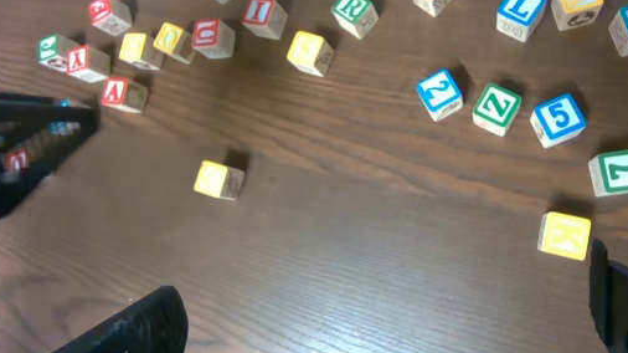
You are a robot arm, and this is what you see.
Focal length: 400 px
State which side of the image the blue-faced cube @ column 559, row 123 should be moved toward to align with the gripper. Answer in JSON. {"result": "left"}
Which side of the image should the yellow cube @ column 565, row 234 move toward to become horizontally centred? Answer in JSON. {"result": "left"}
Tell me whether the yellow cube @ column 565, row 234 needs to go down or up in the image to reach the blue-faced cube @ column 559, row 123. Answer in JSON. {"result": "up"}
